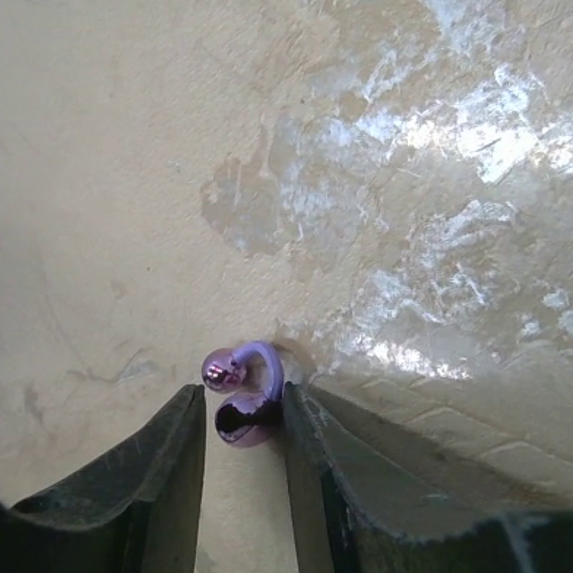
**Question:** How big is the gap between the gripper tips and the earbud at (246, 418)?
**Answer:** 6 millimetres

